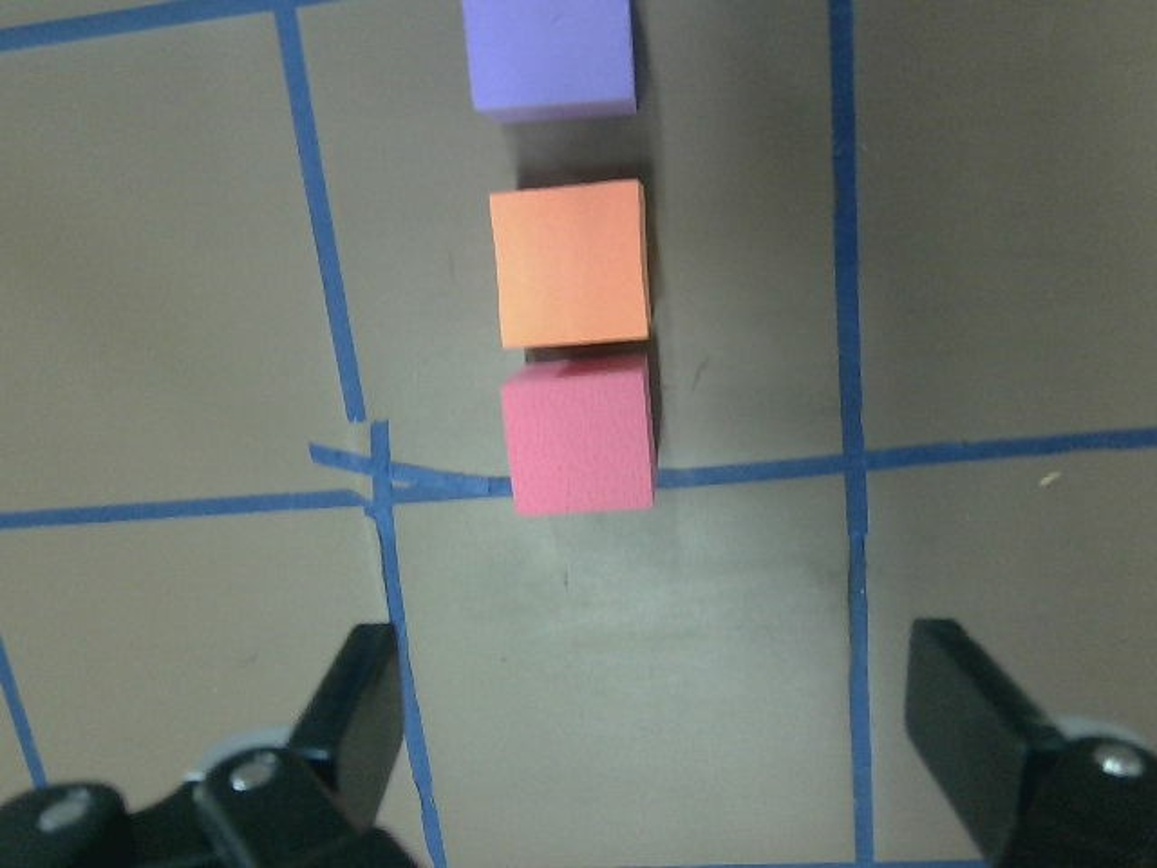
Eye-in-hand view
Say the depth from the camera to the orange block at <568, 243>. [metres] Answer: 0.330 metres.
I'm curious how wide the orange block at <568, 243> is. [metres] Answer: 0.058 metres.
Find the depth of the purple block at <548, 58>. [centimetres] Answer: 30.8 centimetres.
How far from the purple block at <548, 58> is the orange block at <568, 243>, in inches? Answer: 2.6 inches.
